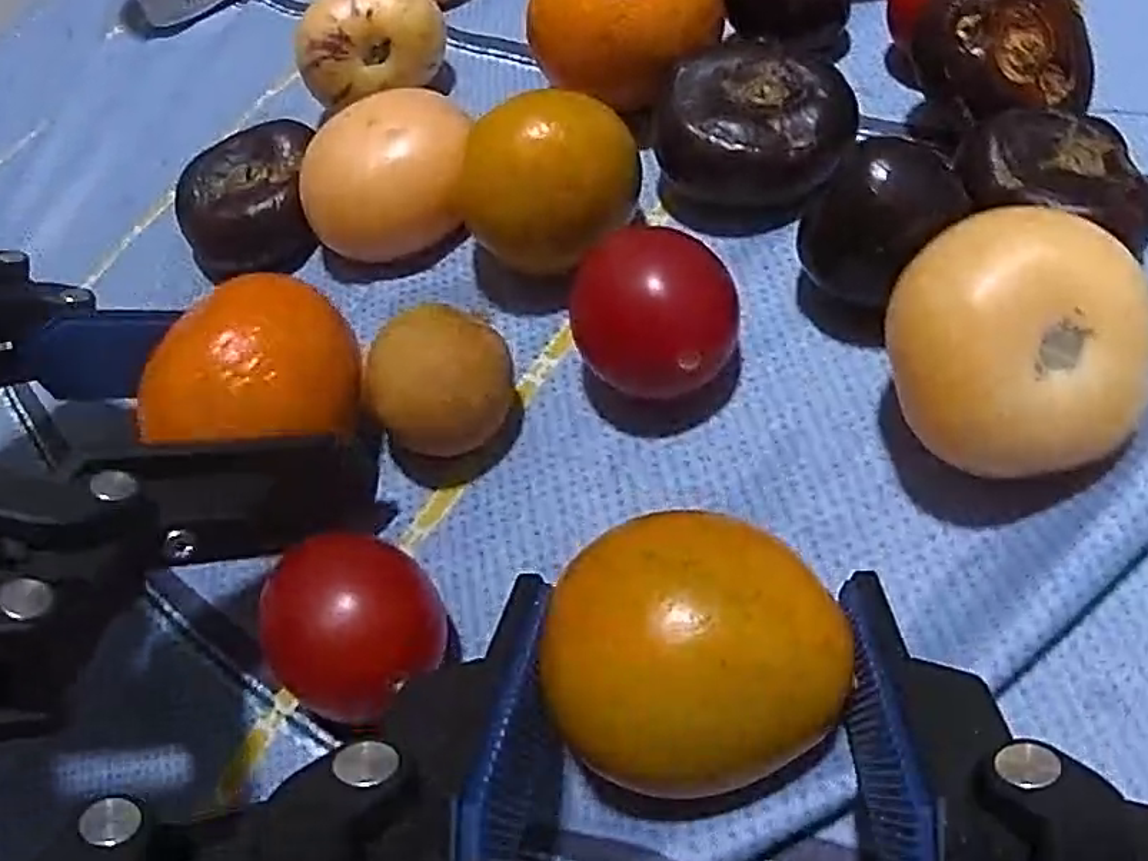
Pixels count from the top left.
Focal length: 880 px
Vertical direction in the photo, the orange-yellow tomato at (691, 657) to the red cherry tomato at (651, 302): up.
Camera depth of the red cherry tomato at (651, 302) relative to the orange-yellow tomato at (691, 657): farther.
